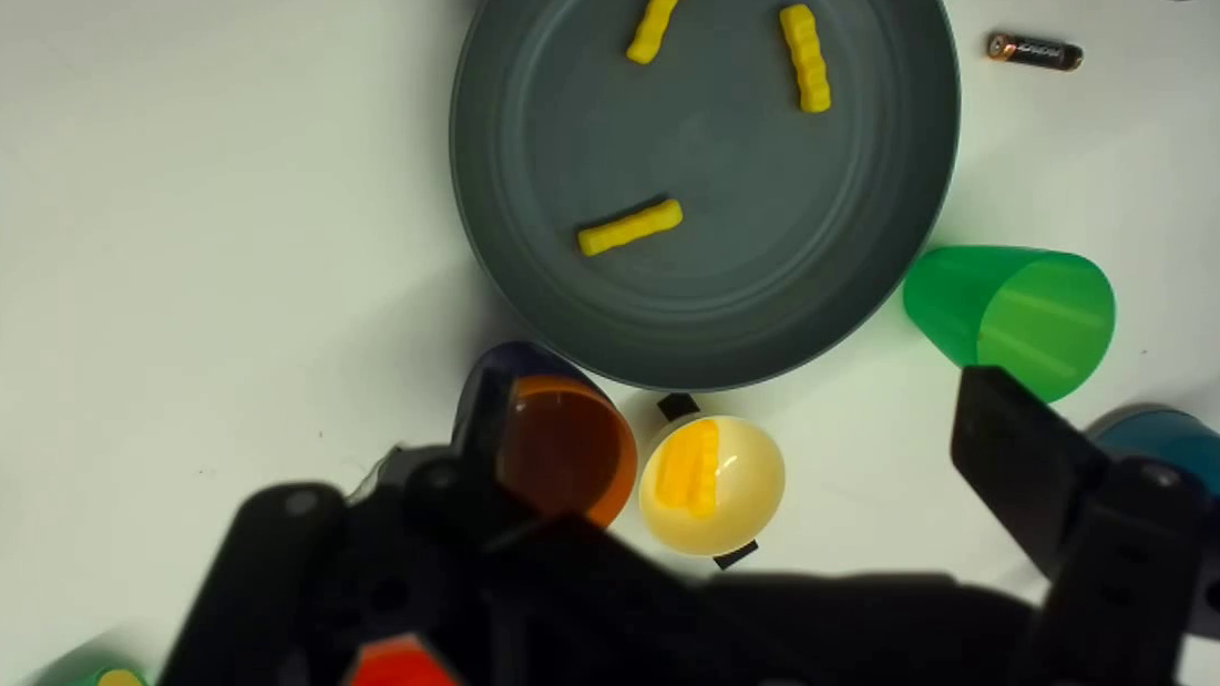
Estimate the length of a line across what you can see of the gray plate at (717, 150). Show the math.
Physical span ≈ 25.1 cm
Edge pixels: (449, 140), (957, 140)
Span in pixels = 957 - 449 = 508 px
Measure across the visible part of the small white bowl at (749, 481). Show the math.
Physical span ≈ 8.0 cm
Edge pixels: (685, 554), (731, 417)
Span in pixels = sqrt((731 - 685)^2 + (554 - 417)^2) = 145 px
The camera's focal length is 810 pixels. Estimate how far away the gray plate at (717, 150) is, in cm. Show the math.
Depth = focal length * physical span / span in pixels = 810 * 25.1 / 508 = 40.0 cm
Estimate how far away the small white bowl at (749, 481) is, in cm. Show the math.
Depth = focal length * physical span / span in pixels = 810 * 8.0 / 145 = 44.7 cm
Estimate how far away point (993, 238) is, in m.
0.467
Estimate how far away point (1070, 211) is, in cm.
47.4
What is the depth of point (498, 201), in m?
0.386
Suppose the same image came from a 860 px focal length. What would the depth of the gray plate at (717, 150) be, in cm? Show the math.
Depth = focal length * physical span / span in pixels = 860 * 25.1 / 508 = 42.5 cm
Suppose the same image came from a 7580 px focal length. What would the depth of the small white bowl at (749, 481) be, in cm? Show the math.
Depth = focal length * physical span / span in pixels = 7580 * 8.0 / 145 = 418.2 cm
